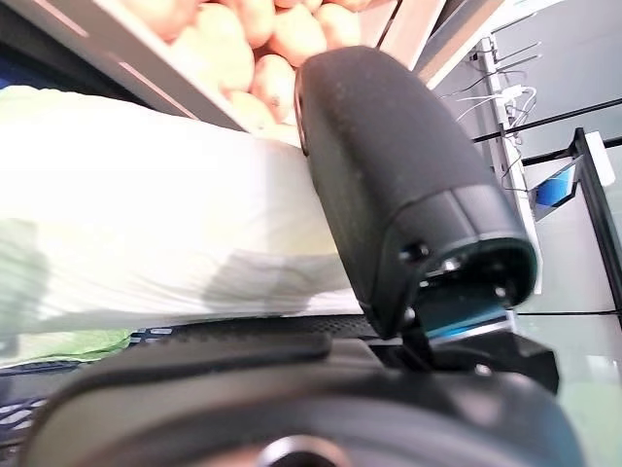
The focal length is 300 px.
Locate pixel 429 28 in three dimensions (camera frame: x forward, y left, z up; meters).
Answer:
(0.351, -0.143, 0.234)

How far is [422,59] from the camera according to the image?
381mm

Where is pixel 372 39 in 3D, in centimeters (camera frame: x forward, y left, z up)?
(38.6, -8.3, 24.3)

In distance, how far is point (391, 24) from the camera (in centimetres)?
38.3

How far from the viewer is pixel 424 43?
0.350 meters

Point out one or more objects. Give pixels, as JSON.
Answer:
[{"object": "pale stalk", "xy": [146, 243]}]

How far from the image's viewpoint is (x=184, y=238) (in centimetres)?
10.1

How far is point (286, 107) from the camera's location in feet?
1.068

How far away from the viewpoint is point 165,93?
0.239 metres

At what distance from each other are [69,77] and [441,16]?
1.383ft

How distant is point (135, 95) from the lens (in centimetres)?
27.3

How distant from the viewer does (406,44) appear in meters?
0.358
